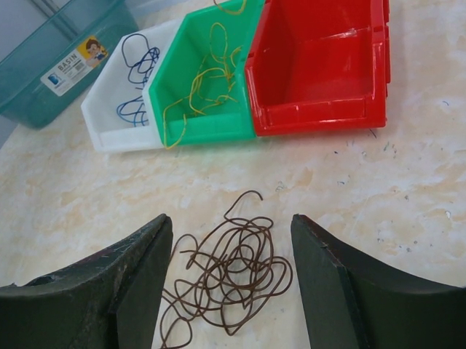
**Would a person carrying the shallow white plastic bin at (126, 132) over to the red plastic bin at (317, 65) have to move it toward the right or the left side of the photo?
A. left
B. right**
B. right

**where is the red plastic bin at (317, 65) relative to the green plastic bin at (224, 125) in camera left/right, up/down, forward/back terms?
A. 0.11 m to the right, then 0.08 m down, then 0.04 m forward
B. 0.11 m to the right, then 0.08 m up, then 0.04 m forward
C. 0.11 m to the left, then 0.08 m down, then 0.04 m forward
D. 0.11 m to the left, then 0.08 m up, then 0.04 m forward**
B. 0.11 m to the right, then 0.08 m up, then 0.04 m forward

**Quick one: in the image, is the red plastic bin at (317, 65) down or up from the shallow white plastic bin at (126, 132)?
A. up
B. down**
A. up

